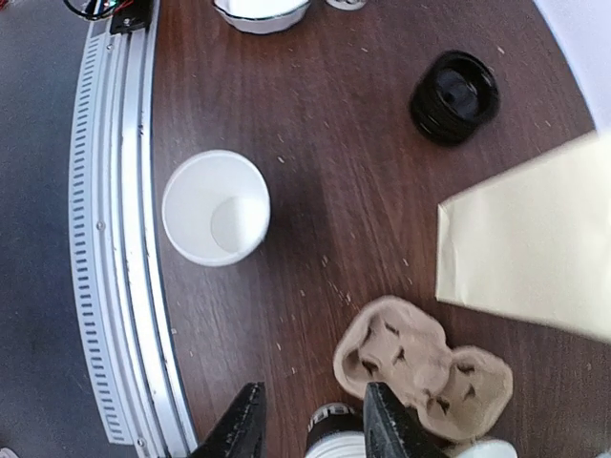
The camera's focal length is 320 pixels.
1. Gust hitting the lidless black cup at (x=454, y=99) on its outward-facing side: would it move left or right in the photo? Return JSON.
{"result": "left"}
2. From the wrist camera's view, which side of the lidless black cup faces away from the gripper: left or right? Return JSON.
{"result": "right"}
